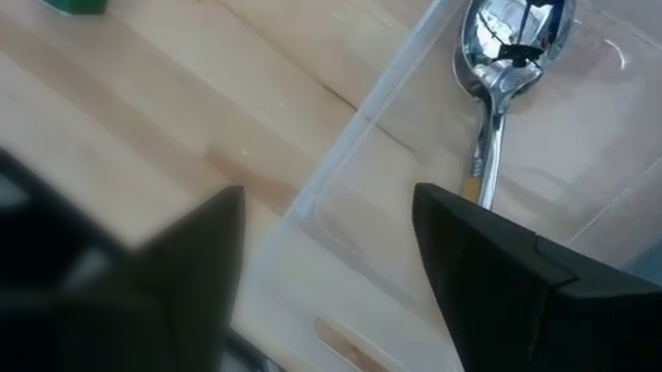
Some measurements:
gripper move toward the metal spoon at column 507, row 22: Right: 8 cm, up: 4 cm and forward: 9 cm.
